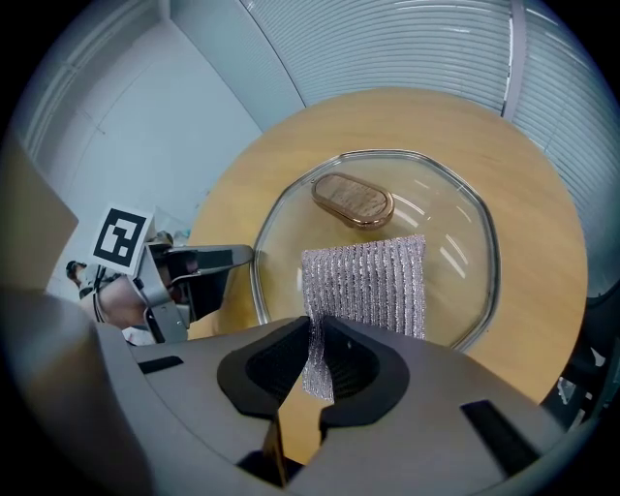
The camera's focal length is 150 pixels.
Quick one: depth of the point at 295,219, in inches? Roughly 8.4 in from the viewpoint.
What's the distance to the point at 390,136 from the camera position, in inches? About 8.6 in.
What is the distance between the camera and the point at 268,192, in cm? I'd say 28.0 cm.
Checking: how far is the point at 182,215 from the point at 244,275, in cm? Around 241.2 cm, point to point.
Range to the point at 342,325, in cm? Estimated at 9.1 cm.
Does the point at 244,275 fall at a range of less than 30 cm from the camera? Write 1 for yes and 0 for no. 1
